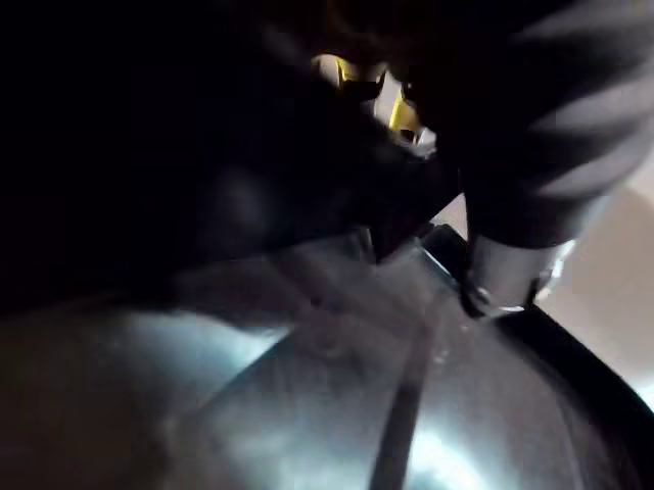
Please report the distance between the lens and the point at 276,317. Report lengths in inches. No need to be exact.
3 in
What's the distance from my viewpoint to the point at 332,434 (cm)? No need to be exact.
8 cm
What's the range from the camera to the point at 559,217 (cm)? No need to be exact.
6 cm
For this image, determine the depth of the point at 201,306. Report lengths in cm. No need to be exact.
8 cm
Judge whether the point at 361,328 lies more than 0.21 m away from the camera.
No
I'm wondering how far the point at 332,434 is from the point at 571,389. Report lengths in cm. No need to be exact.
15 cm
